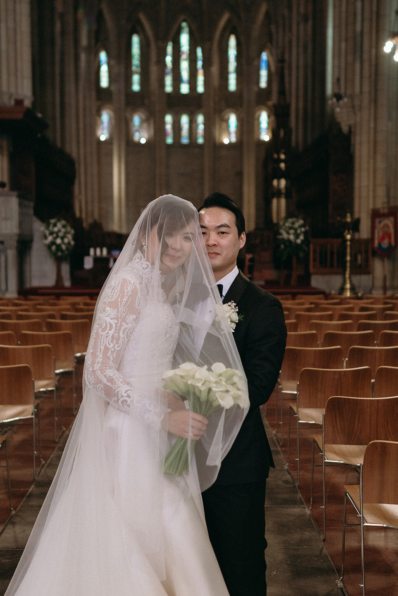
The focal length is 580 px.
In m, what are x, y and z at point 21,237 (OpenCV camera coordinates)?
(-4.08, -1.38, 13.41)

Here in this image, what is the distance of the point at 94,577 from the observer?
6.06ft

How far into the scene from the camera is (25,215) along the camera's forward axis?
13817 millimetres

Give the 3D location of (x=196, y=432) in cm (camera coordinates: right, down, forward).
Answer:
(-1, 41, 179)

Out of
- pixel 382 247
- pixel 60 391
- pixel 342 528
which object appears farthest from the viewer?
pixel 382 247

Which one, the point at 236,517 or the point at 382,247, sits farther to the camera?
the point at 382,247

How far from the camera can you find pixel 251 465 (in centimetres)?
190

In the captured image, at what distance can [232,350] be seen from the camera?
1878 mm

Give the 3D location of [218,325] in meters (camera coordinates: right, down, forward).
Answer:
(0.06, 0.09, 1.89)

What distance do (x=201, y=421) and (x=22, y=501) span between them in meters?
2.17

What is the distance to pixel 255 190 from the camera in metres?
27.7

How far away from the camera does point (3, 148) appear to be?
15002 mm

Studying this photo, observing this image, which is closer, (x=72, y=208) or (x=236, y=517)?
(x=236, y=517)

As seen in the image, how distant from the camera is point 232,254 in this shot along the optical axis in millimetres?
2065

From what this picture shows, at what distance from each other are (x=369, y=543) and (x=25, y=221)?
484 inches

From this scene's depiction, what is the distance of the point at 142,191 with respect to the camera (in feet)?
92.5

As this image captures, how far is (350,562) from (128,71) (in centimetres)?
2836

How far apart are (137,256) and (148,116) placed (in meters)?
27.6

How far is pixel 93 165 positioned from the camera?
26.4m

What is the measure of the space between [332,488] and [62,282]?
11.7 metres

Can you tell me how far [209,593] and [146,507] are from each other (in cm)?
32

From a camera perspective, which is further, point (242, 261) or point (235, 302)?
point (242, 261)

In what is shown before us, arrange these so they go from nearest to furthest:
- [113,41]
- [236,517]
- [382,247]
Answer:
[236,517]
[382,247]
[113,41]
